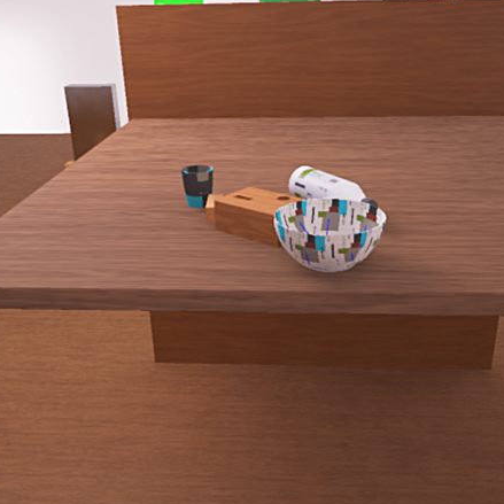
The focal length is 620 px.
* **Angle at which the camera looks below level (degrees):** 23
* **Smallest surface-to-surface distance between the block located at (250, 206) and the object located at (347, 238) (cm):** 1
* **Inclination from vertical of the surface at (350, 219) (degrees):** 22
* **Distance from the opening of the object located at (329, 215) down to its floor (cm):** 6
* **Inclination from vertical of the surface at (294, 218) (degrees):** 18
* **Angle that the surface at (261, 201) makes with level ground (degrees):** 0
